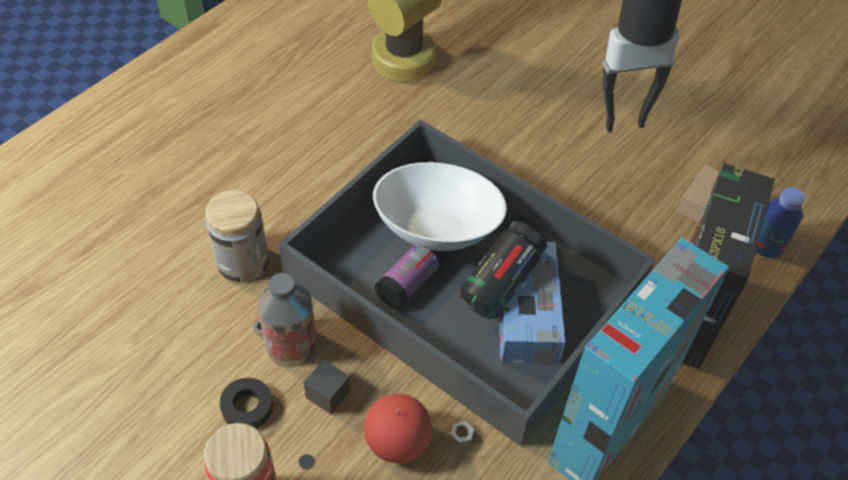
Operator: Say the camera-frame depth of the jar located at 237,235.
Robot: 4.0 feet
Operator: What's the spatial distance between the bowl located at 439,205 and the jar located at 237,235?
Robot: 1.0 feet
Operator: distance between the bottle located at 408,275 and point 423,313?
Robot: 0.2 feet
